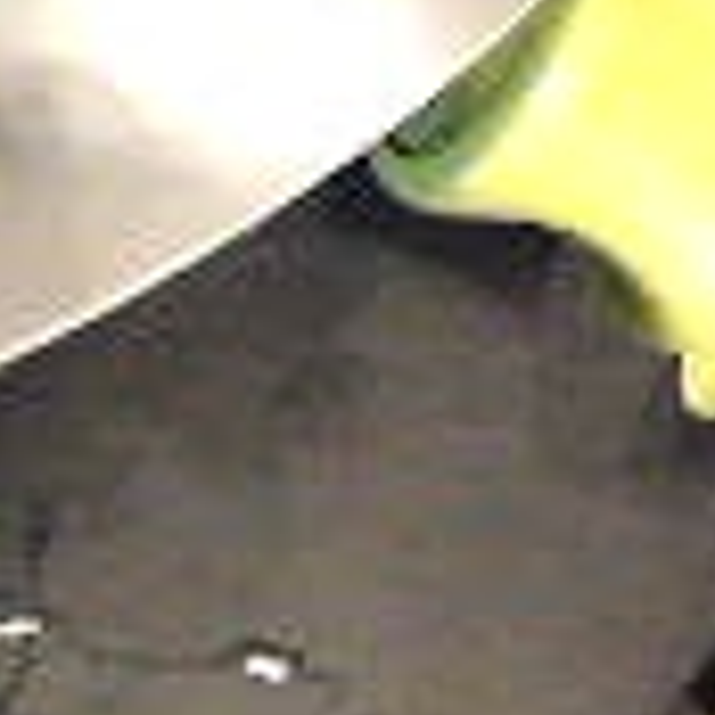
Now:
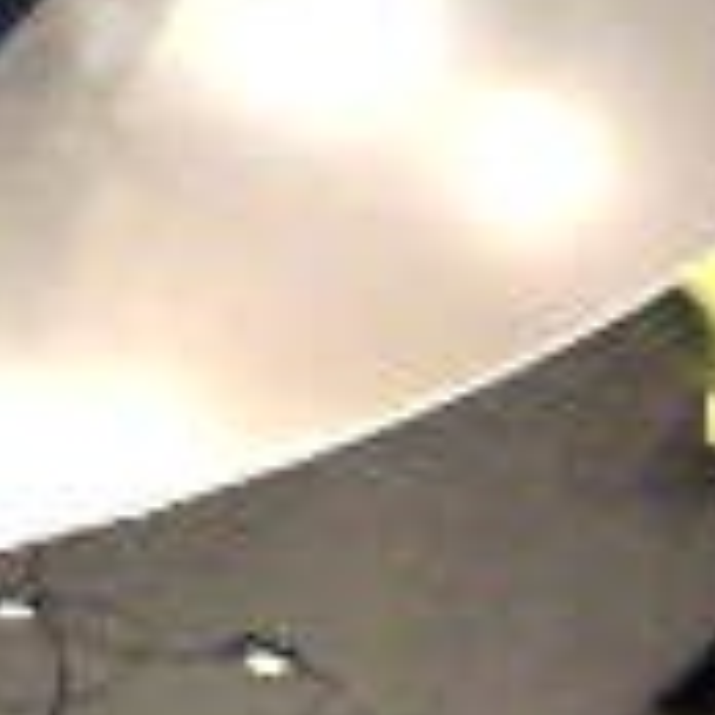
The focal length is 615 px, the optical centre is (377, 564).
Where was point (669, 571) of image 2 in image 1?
[682, 555]
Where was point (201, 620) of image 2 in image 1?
[200, 627]
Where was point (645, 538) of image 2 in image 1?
[642, 517]
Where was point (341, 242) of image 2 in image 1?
[38, 185]
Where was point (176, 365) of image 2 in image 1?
out of view
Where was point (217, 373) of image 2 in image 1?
out of view
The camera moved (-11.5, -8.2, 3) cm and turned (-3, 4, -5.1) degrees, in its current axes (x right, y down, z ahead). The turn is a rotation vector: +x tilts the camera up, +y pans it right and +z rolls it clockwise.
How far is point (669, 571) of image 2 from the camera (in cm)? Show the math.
Same point in image 1: (682, 555)
Lens distortion: too large to triangulate
Estimated depth ≈ 186.3 cm
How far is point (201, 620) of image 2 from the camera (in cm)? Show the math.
Same point in image 1: (200, 627)
Lens distortion: small
Corrected for the turn = (200, 627) rotated by (3, -4, 5.1) degrees = (150, 578)
Shift in x = 150 − 201 = -51 px
Pixels from centre = 150 − 377 = -227 px
Depth = (focal length × move right − pixels from centre × move ahead) ÷ shift = (615 × (-11.5) − (-227) × 3) ÷ (-51) = (-7072.5 − (-681)) ÷ (-51) = -6391.5 ÷ (-51) = 125.3 cm
